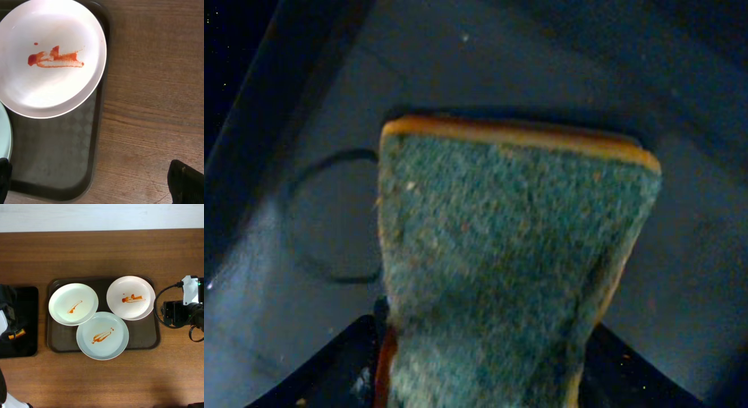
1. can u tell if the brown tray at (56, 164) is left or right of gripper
left
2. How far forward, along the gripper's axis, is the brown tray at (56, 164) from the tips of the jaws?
135 millimeters
